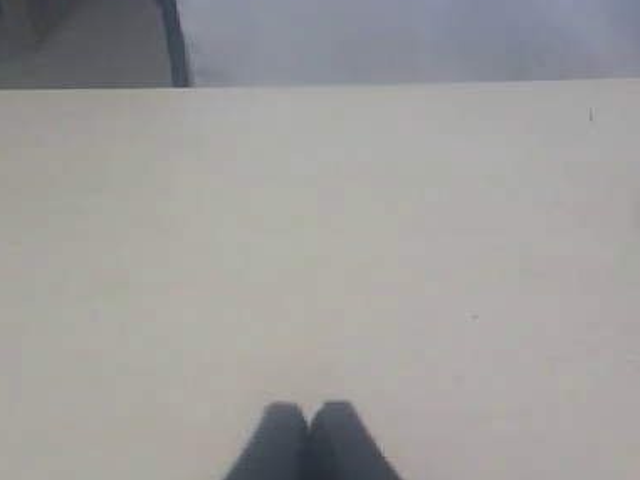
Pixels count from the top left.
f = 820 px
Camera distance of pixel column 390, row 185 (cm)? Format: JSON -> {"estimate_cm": 53.4}
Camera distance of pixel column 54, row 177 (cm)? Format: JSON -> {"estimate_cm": 55.8}
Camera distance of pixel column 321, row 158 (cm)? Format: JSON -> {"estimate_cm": 56.6}
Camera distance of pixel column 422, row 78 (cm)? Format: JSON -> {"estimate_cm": 83.7}
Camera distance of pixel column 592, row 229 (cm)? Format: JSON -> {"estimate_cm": 48.3}
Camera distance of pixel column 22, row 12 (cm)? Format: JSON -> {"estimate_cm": 282.4}
